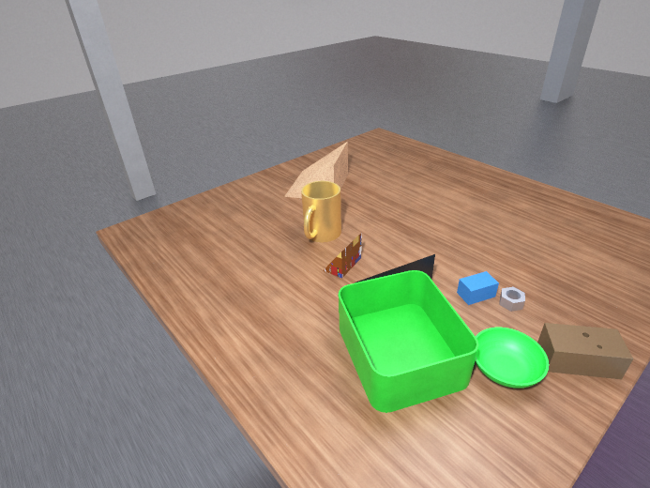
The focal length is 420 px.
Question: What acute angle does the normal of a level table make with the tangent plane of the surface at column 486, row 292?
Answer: 1°

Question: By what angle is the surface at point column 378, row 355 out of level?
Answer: 0°

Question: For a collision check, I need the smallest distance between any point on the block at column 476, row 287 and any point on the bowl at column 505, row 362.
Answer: 7 cm

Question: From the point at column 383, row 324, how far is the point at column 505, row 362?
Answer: 16 cm

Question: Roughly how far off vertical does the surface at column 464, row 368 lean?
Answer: 0°

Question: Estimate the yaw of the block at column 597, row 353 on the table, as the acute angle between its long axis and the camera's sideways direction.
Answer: 10°

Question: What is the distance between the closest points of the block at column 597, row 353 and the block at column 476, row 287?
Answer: 9 cm

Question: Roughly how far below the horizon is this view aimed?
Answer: 36°

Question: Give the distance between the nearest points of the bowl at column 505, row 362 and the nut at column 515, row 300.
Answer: 6 cm

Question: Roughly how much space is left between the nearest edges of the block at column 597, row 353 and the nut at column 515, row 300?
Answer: 6 cm

